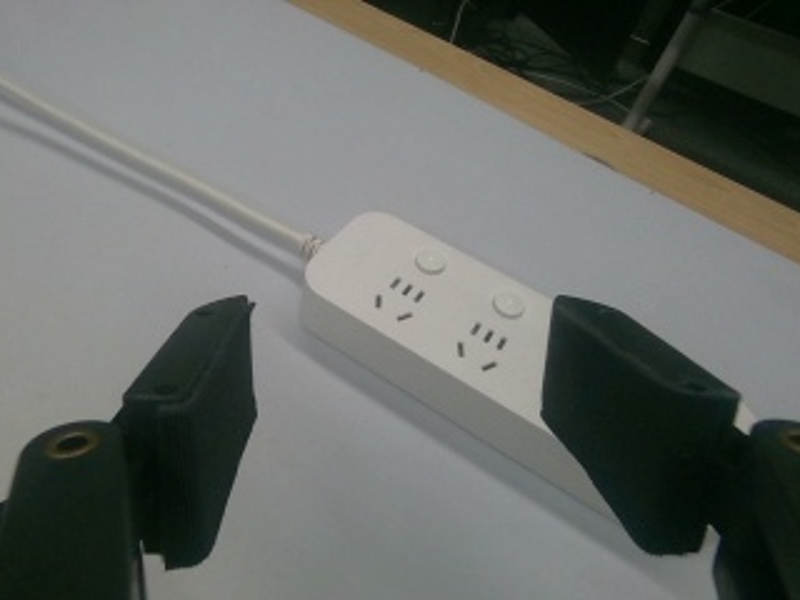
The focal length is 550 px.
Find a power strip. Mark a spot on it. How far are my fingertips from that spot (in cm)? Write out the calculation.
Where the fingertips would meet: pixel (382, 331), depth ≈ 11.2 cm
Power strip: pixel (411, 306), depth ≈ 24.3 cm
Forward = object depth - fingertip depth = 24.3 - 11.2 = 13.1 cm
Right of the fingertips ≈ 2.3 cm
Down from the fingertips ≈ -0.4 cm
Distance = √(forward² + right² + down²) = √(13.1² + 2.3² + (-0.4)²) = 13.3 cm
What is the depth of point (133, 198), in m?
0.311
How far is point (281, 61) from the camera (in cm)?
42.6
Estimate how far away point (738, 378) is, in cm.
27.8
